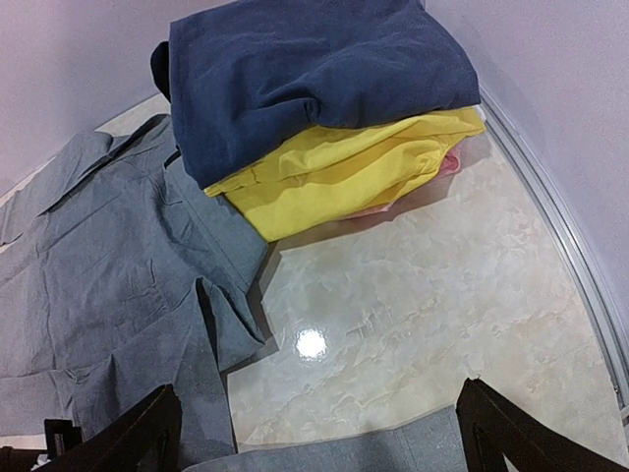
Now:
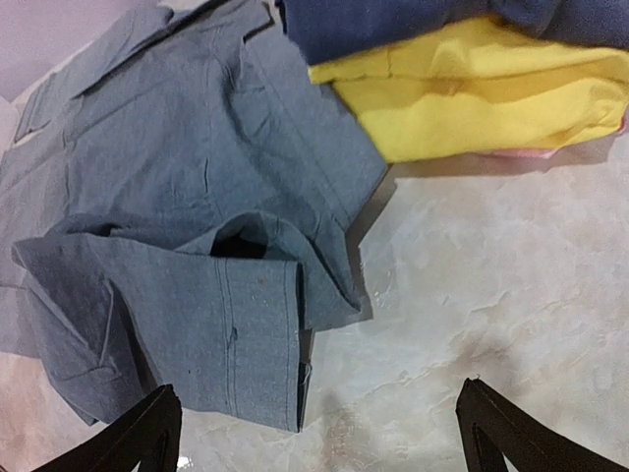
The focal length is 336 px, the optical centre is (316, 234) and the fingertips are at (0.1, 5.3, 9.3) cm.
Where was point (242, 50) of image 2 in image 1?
[165, 173]
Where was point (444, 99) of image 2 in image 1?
[297, 190]
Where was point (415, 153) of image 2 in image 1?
[284, 232]
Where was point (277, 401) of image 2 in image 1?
[221, 422]
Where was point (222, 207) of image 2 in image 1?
[166, 291]
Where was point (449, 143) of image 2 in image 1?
[305, 220]
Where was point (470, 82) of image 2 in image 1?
[312, 173]
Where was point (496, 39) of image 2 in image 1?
[325, 139]
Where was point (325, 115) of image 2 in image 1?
[223, 217]
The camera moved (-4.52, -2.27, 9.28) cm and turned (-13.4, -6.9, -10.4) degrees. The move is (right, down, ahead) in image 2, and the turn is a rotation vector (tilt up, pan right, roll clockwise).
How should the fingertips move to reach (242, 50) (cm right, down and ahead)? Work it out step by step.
In image 1: (165, 173)
Lens distortion: too large to triangulate
Depth by eye ≈ 24.2 cm
Right of the camera ≈ -6.1 cm
Down from the camera ≈ -15.1 cm
Offset = (right, down, depth) − fingertips = (-6.1, -15.1, 24.2) − (0.1, 5.3, 9.3) = (-6.2, -20.4, 14.9) cm
Between the fingers? no
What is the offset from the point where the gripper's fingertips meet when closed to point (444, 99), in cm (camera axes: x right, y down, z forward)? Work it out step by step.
In image 1: (297, 190)
Lens distortion: too large to triangulate
Depth by eye ≈ 17.6 cm
Right of the camera ≈ 7.5 cm
Down from the camera ≈ -7.9 cm
Offset = (right, down, depth) − fingertips = (7.5, -7.9, 17.6) − (0.1, 5.3, 9.3) = (7.4, -13.2, 8.3) cm
Between the fingers? no
